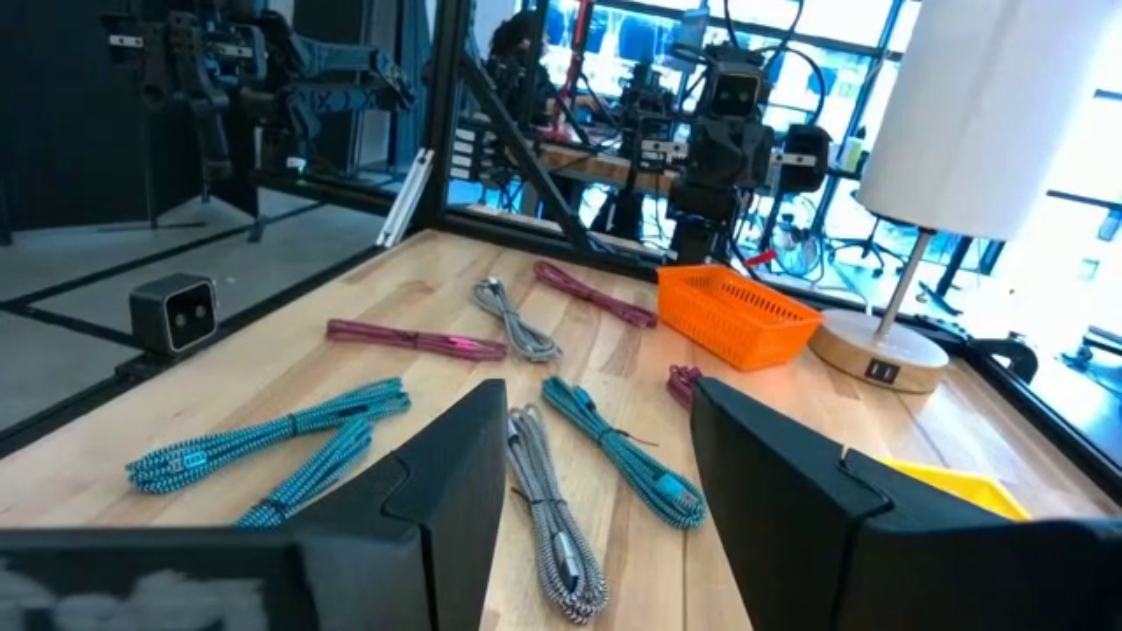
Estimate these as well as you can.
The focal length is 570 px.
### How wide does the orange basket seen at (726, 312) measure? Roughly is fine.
about 16 centimeters

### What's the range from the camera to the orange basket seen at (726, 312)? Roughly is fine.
about 56 centimeters

